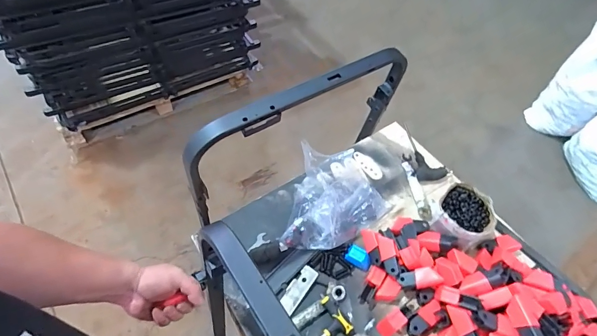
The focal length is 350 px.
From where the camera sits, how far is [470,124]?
2.169 meters

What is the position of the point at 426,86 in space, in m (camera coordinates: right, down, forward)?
(0.802, -0.515, 2.226)

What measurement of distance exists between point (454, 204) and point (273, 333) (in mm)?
574

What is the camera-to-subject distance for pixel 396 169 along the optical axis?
906 mm

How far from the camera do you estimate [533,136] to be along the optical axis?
2188 millimetres

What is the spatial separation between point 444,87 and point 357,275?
185.5 centimetres

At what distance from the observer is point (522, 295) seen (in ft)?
2.095

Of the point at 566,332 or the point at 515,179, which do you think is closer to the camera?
the point at 566,332

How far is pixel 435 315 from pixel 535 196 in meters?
1.679

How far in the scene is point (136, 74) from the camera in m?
1.778

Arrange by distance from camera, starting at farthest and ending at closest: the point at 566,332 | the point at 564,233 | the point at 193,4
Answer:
1. the point at 564,233
2. the point at 193,4
3. the point at 566,332

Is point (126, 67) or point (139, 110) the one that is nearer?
point (126, 67)

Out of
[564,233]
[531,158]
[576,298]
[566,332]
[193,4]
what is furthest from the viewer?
[531,158]

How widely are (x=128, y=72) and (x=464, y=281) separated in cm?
171.5

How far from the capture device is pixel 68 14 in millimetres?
1436

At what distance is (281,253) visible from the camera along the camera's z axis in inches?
29.53

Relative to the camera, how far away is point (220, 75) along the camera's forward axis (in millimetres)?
2060

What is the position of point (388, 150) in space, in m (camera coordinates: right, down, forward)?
(0.238, -0.046, 0.941)

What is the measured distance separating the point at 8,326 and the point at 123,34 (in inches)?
63.55

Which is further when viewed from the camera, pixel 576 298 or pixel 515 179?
pixel 515 179

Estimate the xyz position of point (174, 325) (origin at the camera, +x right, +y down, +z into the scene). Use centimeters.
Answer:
(-47.3, 60.4, 135.7)

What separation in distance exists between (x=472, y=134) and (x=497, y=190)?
367 mm

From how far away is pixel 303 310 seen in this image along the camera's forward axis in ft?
2.243
